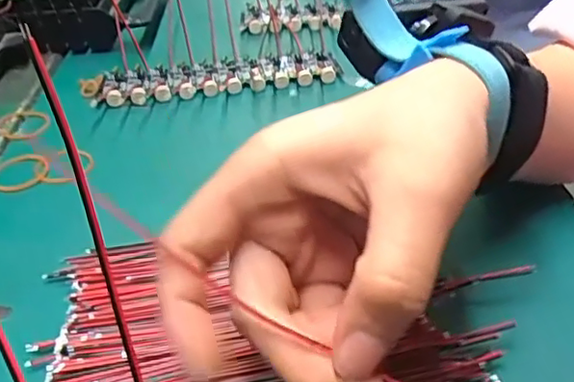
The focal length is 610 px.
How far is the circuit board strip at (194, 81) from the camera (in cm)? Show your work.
Opposite edges: (79, 90), (341, 70)
True size ≈ 18.0 cm
Size in pixels = sqrt((341 - 79)^2 + (90 - 70)^2) = 263 px
Depth = focal length * true size / size in pixels = 610 * 18.0 / 263 = 41.7 cm
